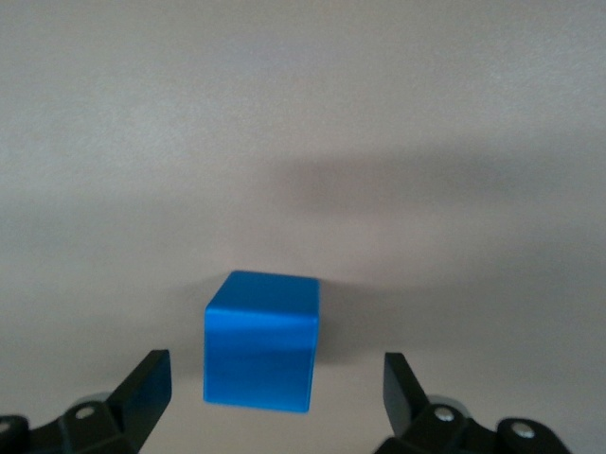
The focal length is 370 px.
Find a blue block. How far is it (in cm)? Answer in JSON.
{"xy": [262, 341], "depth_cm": 15.7}
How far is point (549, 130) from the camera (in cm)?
17.9
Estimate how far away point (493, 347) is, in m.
0.206
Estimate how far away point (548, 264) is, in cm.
19.4
